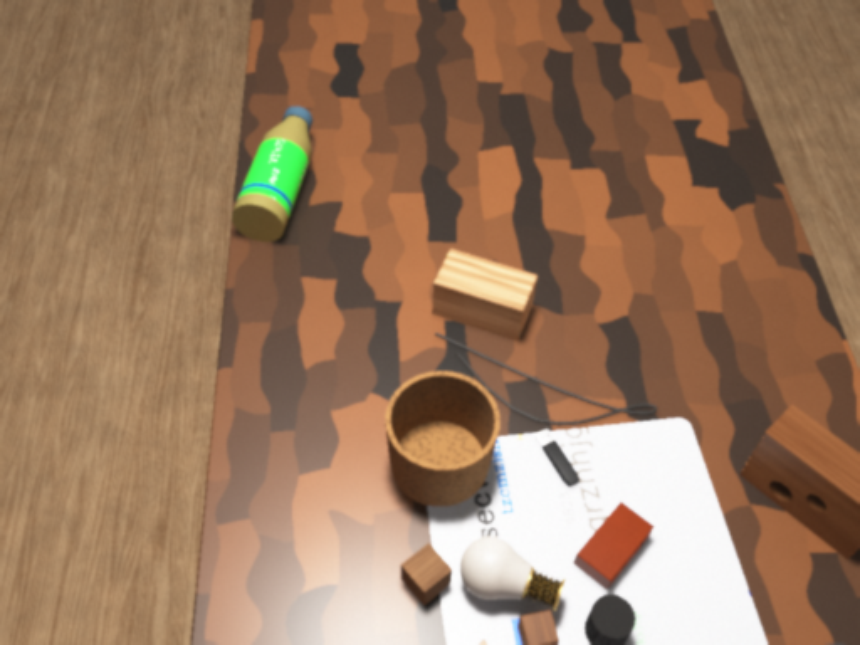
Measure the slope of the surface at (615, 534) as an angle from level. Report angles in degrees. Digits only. 0
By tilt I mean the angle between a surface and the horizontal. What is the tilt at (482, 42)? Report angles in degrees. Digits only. 0
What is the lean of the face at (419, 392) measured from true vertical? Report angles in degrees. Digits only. 2
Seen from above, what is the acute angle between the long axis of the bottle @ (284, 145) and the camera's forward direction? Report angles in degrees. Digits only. 8
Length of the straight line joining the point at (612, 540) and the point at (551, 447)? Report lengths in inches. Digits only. 3.7
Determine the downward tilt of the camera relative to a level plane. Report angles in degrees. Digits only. 53
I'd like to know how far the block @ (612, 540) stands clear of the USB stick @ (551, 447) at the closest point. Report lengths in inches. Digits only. 1.4
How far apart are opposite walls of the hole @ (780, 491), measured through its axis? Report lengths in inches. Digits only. 0.8
